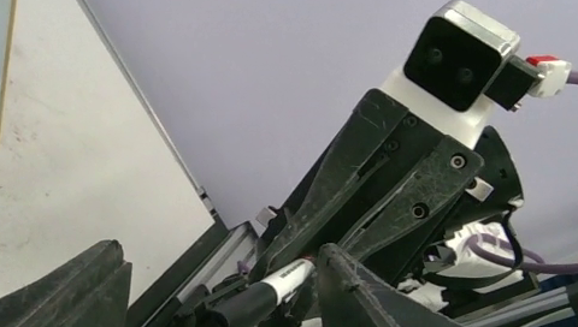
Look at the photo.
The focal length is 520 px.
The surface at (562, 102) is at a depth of 0.73 meters.
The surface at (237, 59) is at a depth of 0.82 meters.
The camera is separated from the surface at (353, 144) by 0.25 meters.
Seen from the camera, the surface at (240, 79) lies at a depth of 0.82 meters.
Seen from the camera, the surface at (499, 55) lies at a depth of 0.26 meters.
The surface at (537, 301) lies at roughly 0.63 meters from the camera.
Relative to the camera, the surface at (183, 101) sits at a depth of 0.85 meters.
